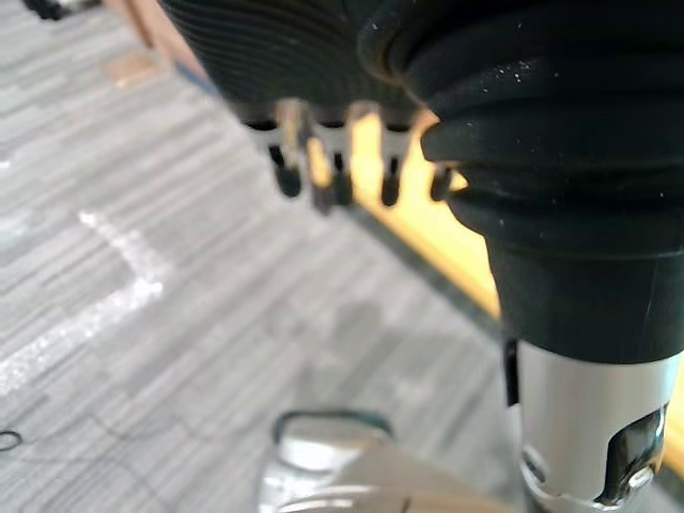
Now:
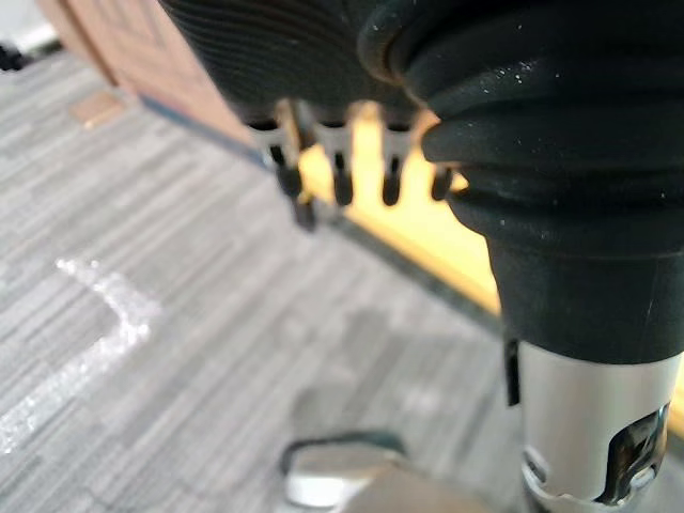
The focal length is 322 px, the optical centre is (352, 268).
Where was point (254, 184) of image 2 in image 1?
hidden
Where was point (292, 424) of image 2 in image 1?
[288, 395]
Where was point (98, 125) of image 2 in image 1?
[130, 85]
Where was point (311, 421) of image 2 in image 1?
[306, 395]
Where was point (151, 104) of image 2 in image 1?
[183, 70]
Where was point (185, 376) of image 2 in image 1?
[191, 338]
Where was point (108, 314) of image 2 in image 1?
[124, 269]
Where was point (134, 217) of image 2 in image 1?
[157, 180]
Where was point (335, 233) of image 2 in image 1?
[348, 219]
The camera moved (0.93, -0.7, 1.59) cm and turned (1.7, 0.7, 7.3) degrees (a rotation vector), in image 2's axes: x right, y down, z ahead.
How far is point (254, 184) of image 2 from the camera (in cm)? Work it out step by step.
Same point in image 1: hidden, so can't triangulate
Estimated depth ≈ 69.6 cm
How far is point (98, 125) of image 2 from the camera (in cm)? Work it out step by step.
Same point in image 1: (130, 85)
Lens distortion: small
Corrected for the turn = (130, 85) rotated by (-1.7, -0.7, -7.3) degrees = (107, 125)
Parallax in x = 107 − 98 = 9 px, too small to triangulate
Estimated depth ≈ 77.9 cm
